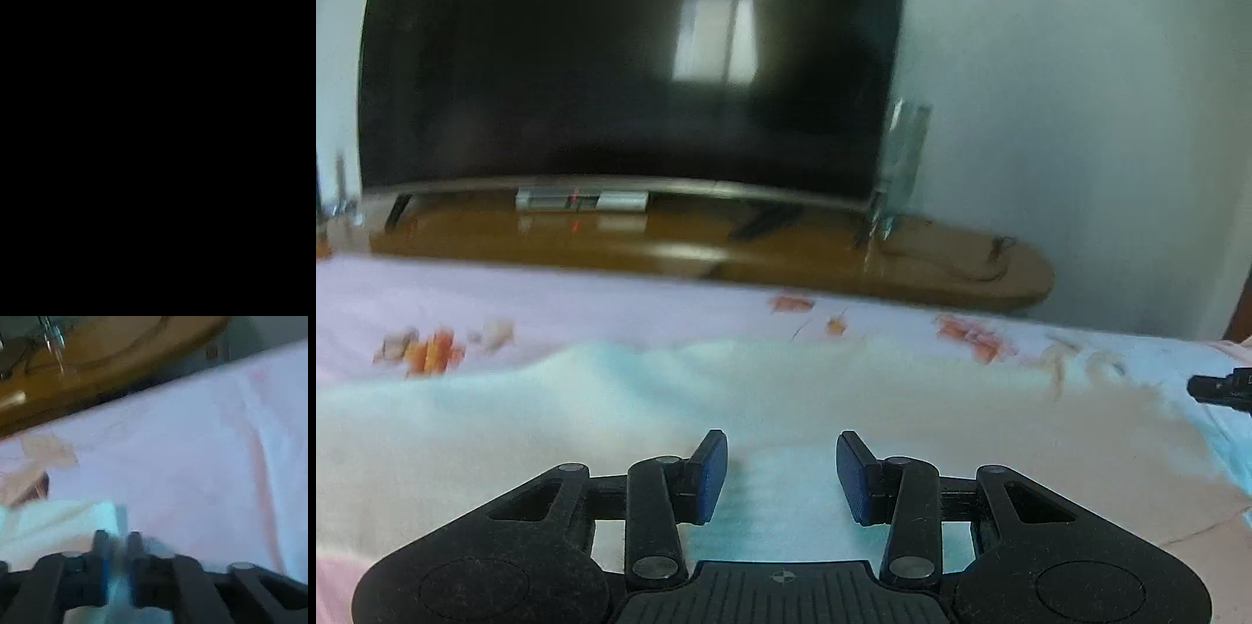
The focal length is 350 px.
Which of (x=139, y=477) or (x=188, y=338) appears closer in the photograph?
(x=139, y=477)

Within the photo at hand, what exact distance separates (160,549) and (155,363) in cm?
42.9

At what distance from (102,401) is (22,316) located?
0.350 metres

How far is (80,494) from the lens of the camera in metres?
0.194

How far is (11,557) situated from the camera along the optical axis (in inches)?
5.77

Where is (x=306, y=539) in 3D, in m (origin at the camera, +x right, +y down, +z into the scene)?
(0.065, 0.029, 0.141)

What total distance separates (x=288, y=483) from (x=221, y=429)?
6.1 cm

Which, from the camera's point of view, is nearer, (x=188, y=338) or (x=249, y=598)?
(x=249, y=598)

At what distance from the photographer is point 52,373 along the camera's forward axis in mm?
567

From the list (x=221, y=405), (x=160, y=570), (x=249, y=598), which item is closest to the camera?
(x=249, y=598)

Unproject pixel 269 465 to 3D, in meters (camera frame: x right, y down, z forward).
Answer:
(0.059, -0.002, 0.179)

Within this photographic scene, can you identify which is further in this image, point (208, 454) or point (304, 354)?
point (304, 354)

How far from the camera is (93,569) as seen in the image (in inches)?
3.97

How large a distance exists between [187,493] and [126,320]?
0.616 meters

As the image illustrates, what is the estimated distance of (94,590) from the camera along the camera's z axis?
99 mm

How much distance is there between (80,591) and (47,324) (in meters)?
0.740

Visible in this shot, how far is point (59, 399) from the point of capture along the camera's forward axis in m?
0.516

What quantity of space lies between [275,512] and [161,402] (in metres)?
0.127

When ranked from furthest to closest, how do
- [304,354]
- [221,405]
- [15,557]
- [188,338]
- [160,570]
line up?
[188,338], [304,354], [221,405], [15,557], [160,570]

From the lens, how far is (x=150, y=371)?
1.763 ft

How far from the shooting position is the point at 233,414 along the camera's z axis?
222mm

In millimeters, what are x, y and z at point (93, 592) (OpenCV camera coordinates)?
(-17, 36, 99)

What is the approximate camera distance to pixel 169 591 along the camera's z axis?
0.322ft
